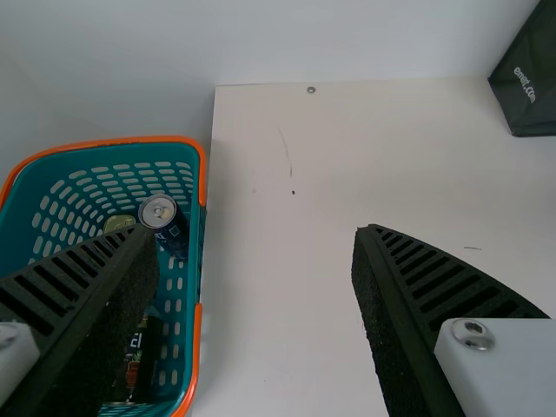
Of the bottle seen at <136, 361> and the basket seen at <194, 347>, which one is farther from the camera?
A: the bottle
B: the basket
A
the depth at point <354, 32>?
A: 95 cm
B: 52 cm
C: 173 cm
B
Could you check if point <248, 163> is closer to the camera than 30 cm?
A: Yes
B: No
B
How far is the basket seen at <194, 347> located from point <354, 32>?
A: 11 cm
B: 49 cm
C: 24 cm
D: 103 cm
B
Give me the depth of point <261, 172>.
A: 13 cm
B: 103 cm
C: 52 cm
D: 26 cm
C
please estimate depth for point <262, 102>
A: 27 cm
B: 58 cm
B
